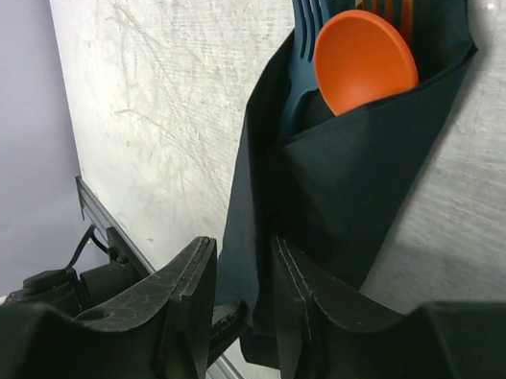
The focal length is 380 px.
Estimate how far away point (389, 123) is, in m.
0.119
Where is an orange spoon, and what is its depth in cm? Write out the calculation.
Position in the image: (364, 61)
Endpoints: (343, 11), (375, 99)
Size in pixels = √((375 − 343)² + (99 − 11)²) = 94 px
Actual size ≈ 2.9 cm
Distance from the camera = focal length × actual size ÷ size in pixels = 380 × 2.9 ÷ 94 = 11.7 cm
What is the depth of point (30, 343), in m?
0.030
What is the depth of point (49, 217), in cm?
69.7
